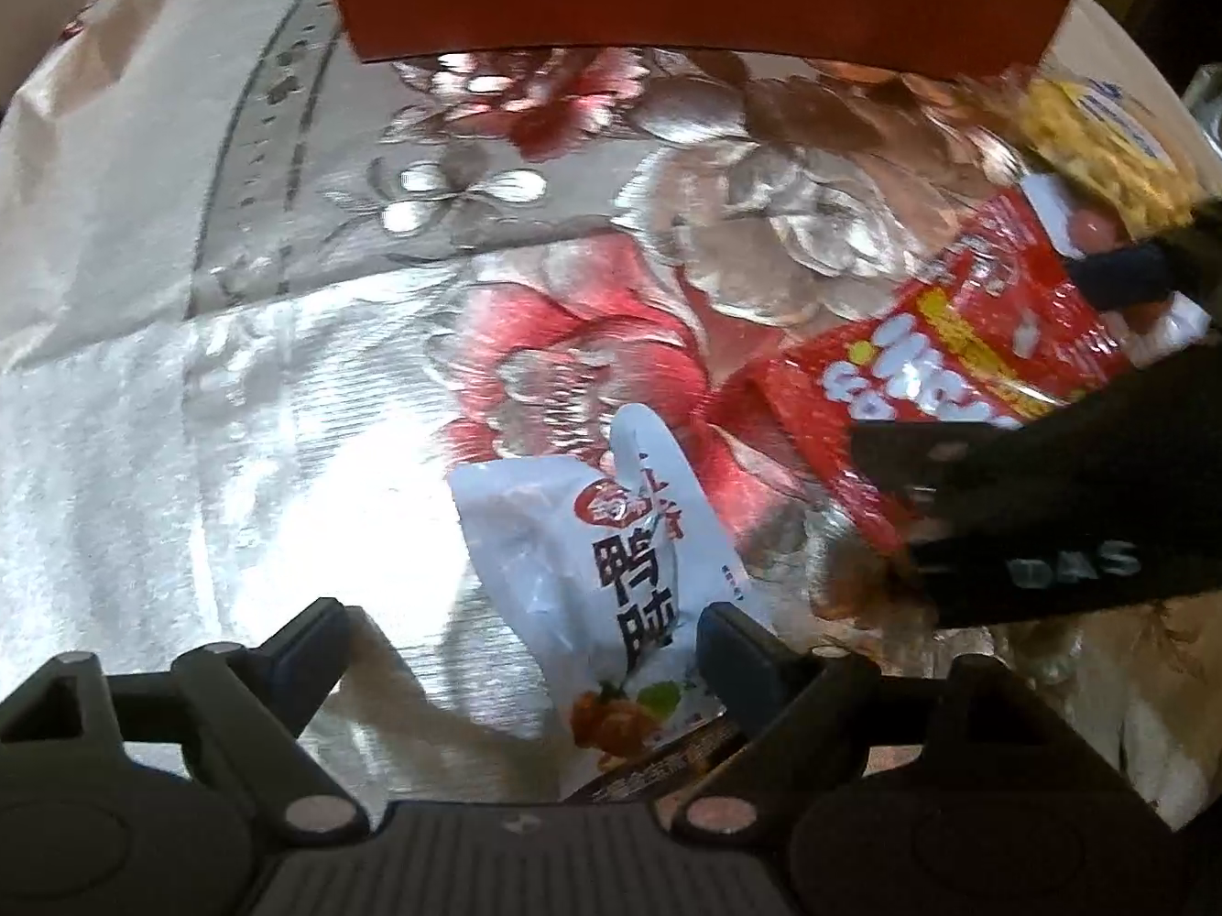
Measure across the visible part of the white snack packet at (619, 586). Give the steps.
Real size ≈ 6.9 cm
Edge pixels: (570, 457), (677, 736)
Apparent size = sqrt((677 - 570)^2 + (736 - 457)^2) = 299 px
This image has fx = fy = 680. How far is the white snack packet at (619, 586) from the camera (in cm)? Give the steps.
Distance = focal length * real size / apparent size = 680 * 6.9 / 299 = 15.7 cm
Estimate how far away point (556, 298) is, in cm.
18.2
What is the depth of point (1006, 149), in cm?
19.5
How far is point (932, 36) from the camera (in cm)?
18.8
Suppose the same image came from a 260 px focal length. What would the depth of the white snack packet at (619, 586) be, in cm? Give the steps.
Distance = focal length * real size / apparent size = 260 * 6.9 / 299 = 6.0 cm
